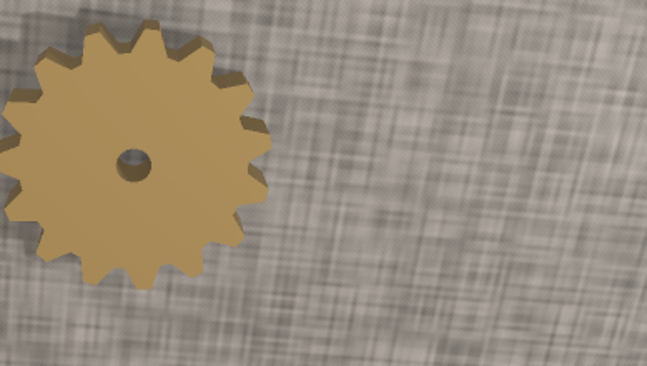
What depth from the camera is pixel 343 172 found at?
178 millimetres

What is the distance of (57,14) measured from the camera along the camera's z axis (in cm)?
15.6

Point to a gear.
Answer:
(113, 120)

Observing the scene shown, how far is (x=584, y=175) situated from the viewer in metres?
0.187

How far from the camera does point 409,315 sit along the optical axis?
0.629 ft

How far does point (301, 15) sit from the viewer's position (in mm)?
165
